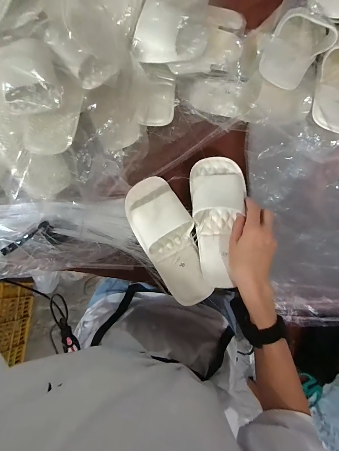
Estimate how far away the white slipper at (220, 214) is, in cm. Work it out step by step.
Edge pixels: (217, 156), (217, 288)
Actual span parallel to the image plane ≈ 23.6 cm
Apparent span = 288 - 156 = 132 px
Focal length ≈ 240 px
Depth = focal length · actual span / apparent span = 240 · 23.6 / 132 = 42.9 cm
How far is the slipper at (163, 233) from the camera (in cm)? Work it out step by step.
Edge pixels: (136, 183), (208, 297)
Actual span parallel to the image plane ≈ 23.7 cm
Apparent span = √((208 - 136)² + (297 - 183)²) = 135 px
Depth = focal length · actual span / apparent span = 240 · 23.7 / 135 = 42.1 cm
